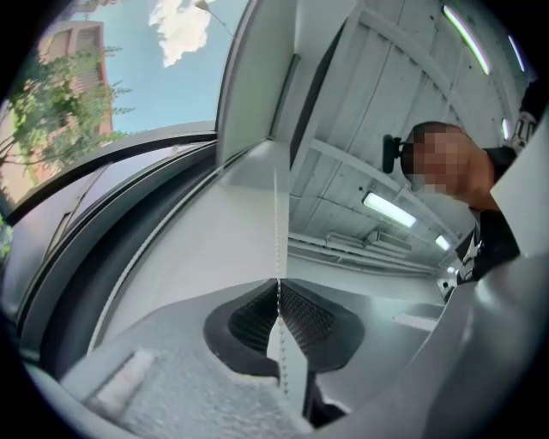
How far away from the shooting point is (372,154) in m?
1.25

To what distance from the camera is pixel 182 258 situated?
0.17 metres

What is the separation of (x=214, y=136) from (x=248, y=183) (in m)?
0.26

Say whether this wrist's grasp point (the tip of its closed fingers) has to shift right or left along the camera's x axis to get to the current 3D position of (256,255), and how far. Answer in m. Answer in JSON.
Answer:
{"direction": "left", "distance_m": 0.038}

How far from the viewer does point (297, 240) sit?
6.136 ft

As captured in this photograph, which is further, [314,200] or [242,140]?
[314,200]

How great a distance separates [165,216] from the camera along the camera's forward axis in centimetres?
18.2

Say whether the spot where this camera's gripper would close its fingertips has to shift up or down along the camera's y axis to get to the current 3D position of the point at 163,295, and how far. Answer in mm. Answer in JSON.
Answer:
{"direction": "down", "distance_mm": 47}

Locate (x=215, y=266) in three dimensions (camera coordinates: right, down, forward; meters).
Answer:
(-0.088, 0.072, 0.178)

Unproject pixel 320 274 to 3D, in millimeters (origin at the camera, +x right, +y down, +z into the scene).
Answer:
(729, 909, 1926)

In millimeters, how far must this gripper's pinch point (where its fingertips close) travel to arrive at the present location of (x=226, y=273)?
106

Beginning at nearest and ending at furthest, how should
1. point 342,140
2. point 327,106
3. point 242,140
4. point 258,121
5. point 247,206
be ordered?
point 247,206 < point 242,140 < point 258,121 < point 327,106 < point 342,140

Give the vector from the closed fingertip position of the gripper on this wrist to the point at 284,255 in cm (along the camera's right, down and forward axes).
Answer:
(0.9, 1.3, 11.8)

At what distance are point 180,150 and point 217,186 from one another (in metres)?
0.16

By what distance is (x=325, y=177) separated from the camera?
5.006 ft

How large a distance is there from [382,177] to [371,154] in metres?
0.30

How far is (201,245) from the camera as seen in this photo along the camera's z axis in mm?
193

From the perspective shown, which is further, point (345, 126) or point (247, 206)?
point (345, 126)

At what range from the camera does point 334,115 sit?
1.06 meters

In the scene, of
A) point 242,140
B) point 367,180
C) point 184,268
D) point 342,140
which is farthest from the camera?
point 367,180

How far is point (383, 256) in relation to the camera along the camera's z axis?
6.287 ft

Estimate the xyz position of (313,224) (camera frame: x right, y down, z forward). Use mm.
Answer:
(615, 94, 2019)

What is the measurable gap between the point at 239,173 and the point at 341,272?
2378 mm

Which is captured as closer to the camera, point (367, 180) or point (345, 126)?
point (345, 126)

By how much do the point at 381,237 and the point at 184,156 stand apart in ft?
8.30

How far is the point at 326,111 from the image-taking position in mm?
1054

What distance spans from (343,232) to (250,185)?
2.12 metres
